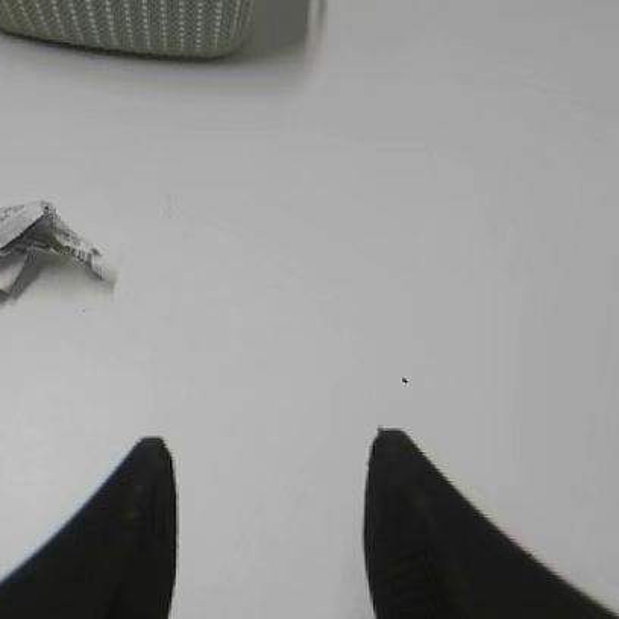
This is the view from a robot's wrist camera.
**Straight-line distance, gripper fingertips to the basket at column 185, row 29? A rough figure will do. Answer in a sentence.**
Measured from the fingertips, the basket at column 185, row 29 is 15 inches away.

